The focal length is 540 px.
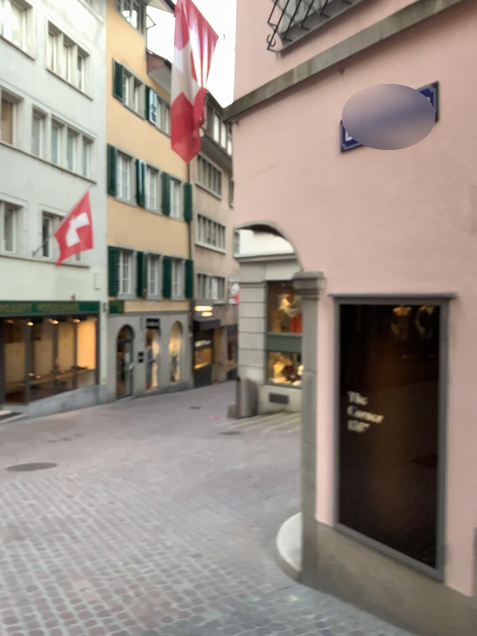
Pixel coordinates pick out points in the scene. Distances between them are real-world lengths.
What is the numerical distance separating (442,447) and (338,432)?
877 millimetres

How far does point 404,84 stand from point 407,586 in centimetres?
293

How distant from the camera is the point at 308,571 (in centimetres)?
388

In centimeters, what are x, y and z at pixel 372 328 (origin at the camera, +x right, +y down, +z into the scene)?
(83, 7, 335)

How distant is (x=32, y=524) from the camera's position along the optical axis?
4.87m

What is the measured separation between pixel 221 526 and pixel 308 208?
2.96 metres

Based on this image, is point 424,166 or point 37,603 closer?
point 424,166

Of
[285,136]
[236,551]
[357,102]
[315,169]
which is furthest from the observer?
[236,551]

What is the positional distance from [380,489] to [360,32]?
2812 millimetres

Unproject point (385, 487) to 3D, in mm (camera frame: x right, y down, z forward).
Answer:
(890, 1044, 3275)

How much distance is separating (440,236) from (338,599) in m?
2.44

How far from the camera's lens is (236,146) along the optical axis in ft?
15.3

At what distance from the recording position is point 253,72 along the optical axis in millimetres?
4398

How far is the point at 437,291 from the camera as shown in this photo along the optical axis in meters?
2.95

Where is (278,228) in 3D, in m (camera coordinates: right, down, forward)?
(0.30, -0.68, 4.14)

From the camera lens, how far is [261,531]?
4.79 metres

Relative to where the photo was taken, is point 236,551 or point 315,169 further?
point 236,551

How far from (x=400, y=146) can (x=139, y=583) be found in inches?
135

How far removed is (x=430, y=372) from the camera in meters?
2.98

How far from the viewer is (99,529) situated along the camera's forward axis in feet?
15.7

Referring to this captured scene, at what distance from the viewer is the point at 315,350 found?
3.76 m

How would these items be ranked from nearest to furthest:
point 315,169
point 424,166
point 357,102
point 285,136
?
point 424,166 < point 357,102 < point 315,169 < point 285,136

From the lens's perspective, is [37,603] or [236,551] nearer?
[37,603]
